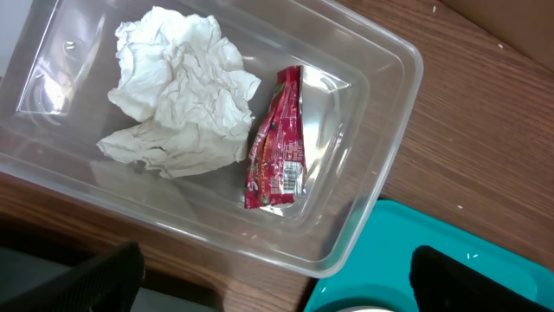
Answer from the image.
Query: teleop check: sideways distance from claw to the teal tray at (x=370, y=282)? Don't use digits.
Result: Eleven centimetres to the right
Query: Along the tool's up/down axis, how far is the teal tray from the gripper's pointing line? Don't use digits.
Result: Twenty centimetres down
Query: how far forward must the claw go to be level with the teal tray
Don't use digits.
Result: Sixteen centimetres
